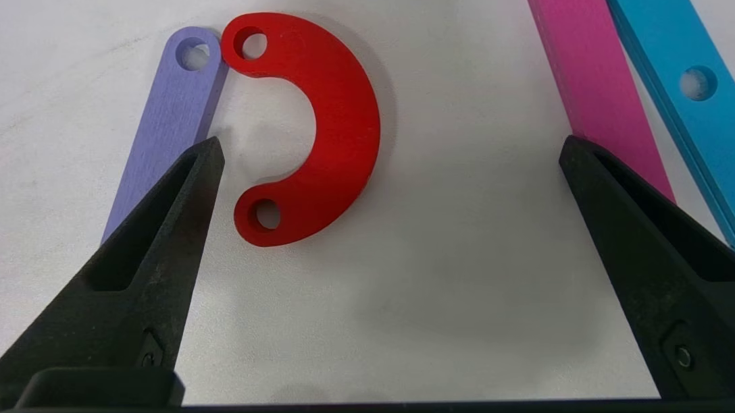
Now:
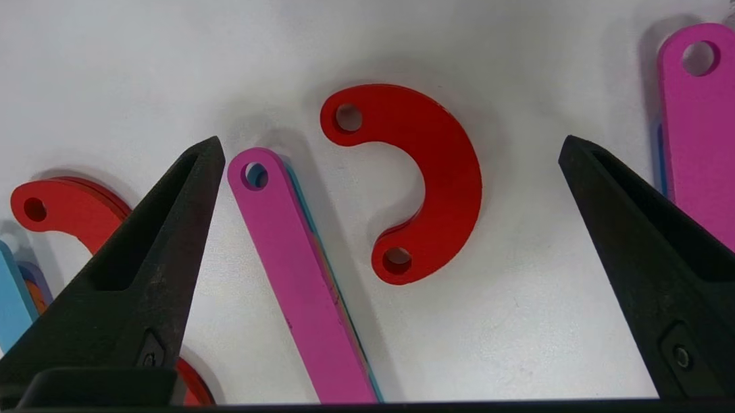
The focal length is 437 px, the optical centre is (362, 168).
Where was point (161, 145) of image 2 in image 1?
out of view
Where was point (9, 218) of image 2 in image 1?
out of view
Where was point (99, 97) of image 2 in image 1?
out of view
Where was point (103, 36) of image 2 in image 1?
out of view
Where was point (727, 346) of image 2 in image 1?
on the gripper
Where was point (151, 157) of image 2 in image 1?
out of view
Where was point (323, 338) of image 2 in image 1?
out of view
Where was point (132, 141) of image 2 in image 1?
out of view
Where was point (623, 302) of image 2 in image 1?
on the gripper
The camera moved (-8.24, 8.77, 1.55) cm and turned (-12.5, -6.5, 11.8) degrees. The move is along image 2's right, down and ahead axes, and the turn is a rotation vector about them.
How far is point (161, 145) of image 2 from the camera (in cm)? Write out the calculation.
In image 1: out of view, so can't triangulate
Estimated depth ≈ 16.0 cm
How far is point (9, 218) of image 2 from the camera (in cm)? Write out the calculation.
In image 1: out of view, so can't triangulate
Estimated depth ≈ 17.6 cm
